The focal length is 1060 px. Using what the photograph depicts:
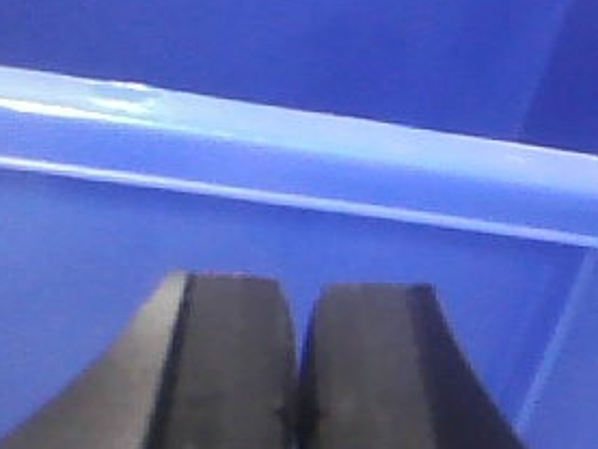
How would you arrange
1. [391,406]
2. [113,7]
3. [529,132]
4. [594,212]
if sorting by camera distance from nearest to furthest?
[391,406]
[594,212]
[113,7]
[529,132]

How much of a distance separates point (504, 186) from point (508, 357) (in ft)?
0.186

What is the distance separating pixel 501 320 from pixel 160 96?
0.099 meters

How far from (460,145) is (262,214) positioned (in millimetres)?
45

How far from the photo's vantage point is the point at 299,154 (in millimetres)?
214

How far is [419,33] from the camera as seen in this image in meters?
0.554

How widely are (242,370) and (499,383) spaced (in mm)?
181

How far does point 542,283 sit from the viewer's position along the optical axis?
0.249m

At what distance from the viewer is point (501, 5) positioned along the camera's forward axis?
0.553 meters

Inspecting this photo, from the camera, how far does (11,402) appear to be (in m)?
0.262

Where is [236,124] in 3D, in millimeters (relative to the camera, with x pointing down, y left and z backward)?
(-20, 13, -214)

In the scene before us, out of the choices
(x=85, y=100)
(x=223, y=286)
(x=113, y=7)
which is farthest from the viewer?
(x=113, y=7)

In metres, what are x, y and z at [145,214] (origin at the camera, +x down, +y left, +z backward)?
(-0.002, 0.033, -0.229)

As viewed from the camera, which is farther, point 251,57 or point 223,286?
point 251,57

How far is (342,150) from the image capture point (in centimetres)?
21.7

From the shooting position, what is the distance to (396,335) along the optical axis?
10.5 cm

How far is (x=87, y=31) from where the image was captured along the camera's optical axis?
1.726 feet

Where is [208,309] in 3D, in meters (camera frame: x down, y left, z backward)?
(0.009, 0.009, -0.112)

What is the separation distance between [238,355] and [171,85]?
17.92 inches

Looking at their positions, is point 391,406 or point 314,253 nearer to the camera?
point 391,406

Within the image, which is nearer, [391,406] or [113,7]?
[391,406]

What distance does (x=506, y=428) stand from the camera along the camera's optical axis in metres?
0.094

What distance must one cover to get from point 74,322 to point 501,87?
0.380 m
